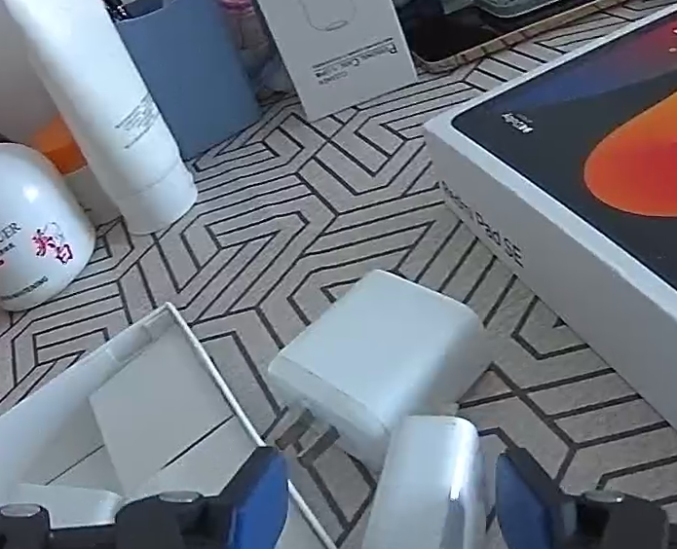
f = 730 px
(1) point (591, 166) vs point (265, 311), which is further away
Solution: point (265, 311)
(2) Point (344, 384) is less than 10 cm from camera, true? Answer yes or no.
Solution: No
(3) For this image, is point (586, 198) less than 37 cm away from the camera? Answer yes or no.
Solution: Yes
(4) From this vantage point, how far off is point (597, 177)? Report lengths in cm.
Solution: 23.4
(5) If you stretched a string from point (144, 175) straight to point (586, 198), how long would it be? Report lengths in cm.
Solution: 24.4
